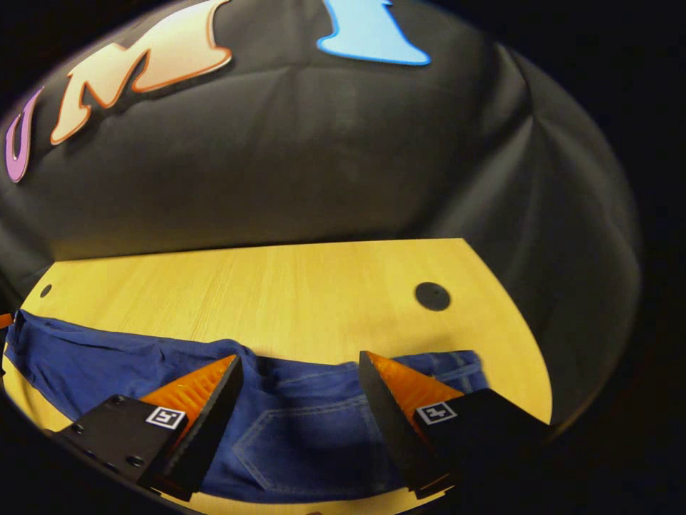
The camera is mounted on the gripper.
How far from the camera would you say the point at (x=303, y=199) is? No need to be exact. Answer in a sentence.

The distance between the lens and the point at (x=303, y=199) is 0.34 meters.

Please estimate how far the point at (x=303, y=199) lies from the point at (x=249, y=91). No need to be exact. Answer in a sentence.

Taking depth into account, the point at (x=303, y=199) and the point at (x=249, y=91) are 0.20 meters apart.

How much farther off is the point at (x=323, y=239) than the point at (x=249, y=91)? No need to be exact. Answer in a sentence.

Relative to the camera, the point at (x=323, y=239) is deeper than the point at (x=249, y=91) by 0.19 meters.

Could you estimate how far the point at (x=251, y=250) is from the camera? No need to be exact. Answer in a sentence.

From the lens, the point at (x=251, y=250) is about 0.36 meters away.

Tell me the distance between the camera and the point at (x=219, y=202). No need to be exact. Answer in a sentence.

The range from the camera to the point at (x=219, y=202) is 0.31 meters.

